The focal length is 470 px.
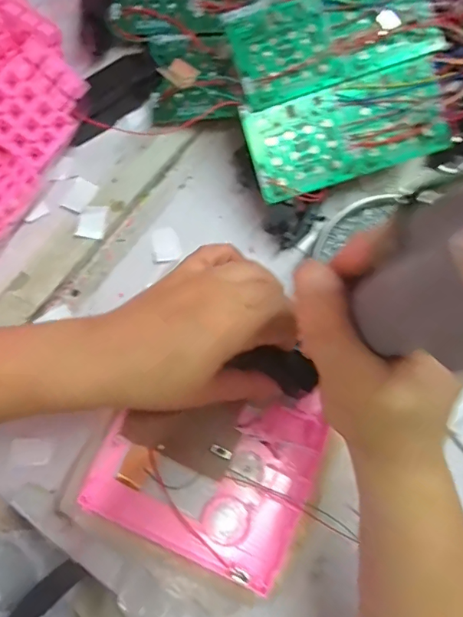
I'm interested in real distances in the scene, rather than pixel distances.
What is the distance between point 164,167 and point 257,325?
7.91 inches

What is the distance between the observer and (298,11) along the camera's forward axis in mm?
347

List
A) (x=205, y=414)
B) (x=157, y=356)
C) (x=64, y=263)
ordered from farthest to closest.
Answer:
(x=64, y=263)
(x=205, y=414)
(x=157, y=356)

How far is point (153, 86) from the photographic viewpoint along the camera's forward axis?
397 mm

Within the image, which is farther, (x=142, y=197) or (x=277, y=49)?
(x=142, y=197)

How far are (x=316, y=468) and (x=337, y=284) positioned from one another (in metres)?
0.17

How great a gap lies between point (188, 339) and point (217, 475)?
0.12 meters

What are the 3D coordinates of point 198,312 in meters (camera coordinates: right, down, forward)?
(-0.019, 0.002, 0.263)

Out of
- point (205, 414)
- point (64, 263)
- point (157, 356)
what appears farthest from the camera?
point (64, 263)

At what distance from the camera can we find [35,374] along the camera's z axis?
9.85 inches

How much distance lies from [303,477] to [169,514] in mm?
93

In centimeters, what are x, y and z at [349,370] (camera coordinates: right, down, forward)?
(4.5, 2.4, 18.2)

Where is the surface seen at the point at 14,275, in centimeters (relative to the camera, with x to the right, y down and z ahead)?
(-17.3, -2.6, 36.9)

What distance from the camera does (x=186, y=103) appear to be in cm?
39.1

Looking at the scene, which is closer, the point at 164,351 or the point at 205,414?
the point at 164,351

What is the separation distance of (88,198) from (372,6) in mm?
257

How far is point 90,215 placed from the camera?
0.38m

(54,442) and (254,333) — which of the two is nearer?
(254,333)

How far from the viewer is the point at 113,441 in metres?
0.31

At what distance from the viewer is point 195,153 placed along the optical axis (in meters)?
0.41

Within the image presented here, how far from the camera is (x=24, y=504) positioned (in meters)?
0.34

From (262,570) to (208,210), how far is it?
270mm

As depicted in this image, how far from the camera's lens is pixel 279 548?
299mm
